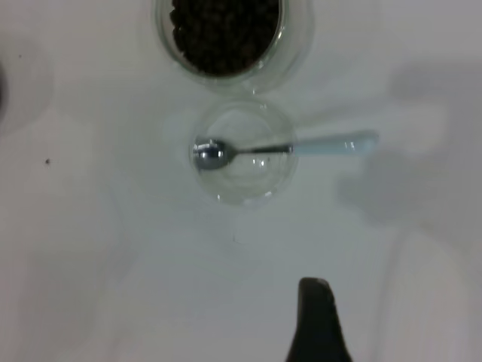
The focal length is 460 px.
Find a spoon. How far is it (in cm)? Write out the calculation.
Pixel: (213, 154)
Edge pixels: (193, 155), (375, 145)
Size in the image = √((375 - 193)² + (155 - 145)²) = 182 px
Physical size ≈ 15.0 cm
Depth = focal length × physical size / size in the image = 460 × 15.0 / 182 = 37.9 cm
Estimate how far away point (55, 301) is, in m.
0.450
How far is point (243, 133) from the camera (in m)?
0.381
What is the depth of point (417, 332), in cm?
36.9
